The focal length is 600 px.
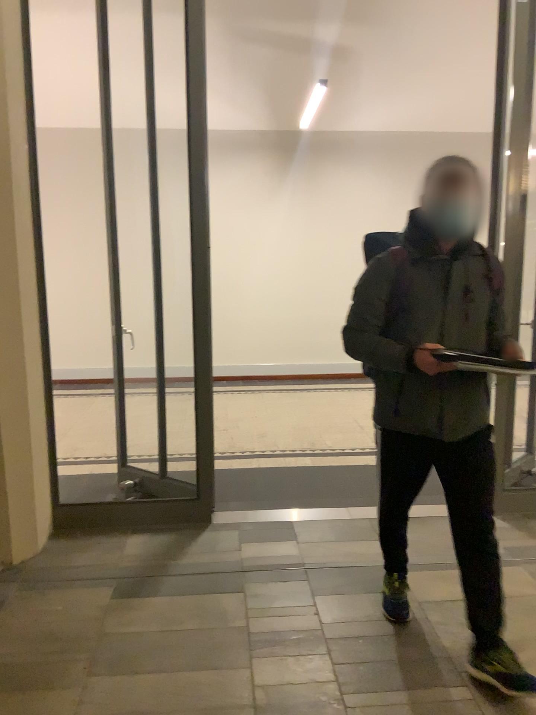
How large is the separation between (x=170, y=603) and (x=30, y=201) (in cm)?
203

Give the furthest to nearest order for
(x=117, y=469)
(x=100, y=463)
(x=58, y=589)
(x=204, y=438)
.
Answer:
1. (x=100, y=463)
2. (x=117, y=469)
3. (x=204, y=438)
4. (x=58, y=589)

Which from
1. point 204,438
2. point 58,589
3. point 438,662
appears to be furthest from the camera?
point 204,438

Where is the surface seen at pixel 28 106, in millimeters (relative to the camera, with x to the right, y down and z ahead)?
(-1158, -1179, 2883)

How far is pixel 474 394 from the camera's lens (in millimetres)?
2232

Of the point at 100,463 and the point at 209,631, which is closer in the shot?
the point at 209,631

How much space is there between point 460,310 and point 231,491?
2195 mm

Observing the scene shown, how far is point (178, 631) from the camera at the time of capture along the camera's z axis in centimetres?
240

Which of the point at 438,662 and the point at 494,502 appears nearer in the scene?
the point at 438,662

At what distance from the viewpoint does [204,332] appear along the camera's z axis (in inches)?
131

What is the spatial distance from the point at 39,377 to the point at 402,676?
2183 millimetres

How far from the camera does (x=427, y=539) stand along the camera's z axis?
10.3 ft

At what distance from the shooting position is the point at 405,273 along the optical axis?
85.1 inches

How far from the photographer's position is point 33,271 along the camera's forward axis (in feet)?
9.97

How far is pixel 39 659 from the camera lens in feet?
7.35

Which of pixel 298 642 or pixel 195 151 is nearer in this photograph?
pixel 298 642

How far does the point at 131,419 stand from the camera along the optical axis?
14.3ft

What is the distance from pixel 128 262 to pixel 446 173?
311cm

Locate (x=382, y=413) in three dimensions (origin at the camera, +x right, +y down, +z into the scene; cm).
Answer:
(45, 25, 231)

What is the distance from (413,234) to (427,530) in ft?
5.87

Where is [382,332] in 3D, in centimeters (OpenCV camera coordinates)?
(43, -6, 222)

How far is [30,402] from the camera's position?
3.01m

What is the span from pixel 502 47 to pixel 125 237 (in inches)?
114
